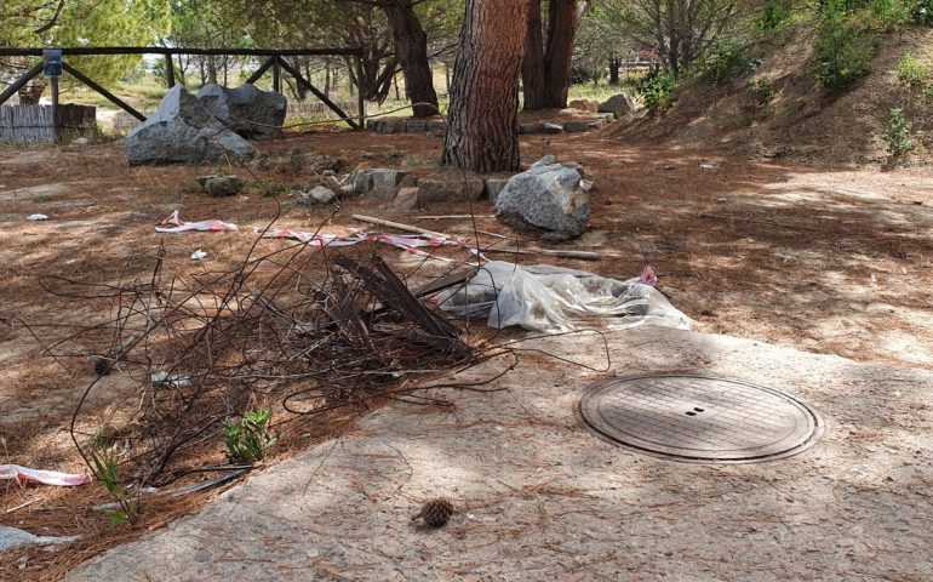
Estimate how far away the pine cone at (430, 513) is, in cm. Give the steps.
Edge pixels: (414, 515), (453, 515)
Real span: about 12.1 cm
Span in pixels = 453 - 414 = 39 px
Focal length: about 860 px
Distance from the camera = focal length * real span / span in pixels = 860 * 12.1 / 39 = 266.8 cm
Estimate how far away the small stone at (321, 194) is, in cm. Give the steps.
Edge pixels: (302, 196), (336, 195)
Real span: about 34.4 cm
Span in pixels = sqrt((336 - 302)^2 + (196 - 195)^2) = 34 px
Distance from the camera = focal length * real span / span in pixels = 860 * 34.4 / 34 = 870.1 cm
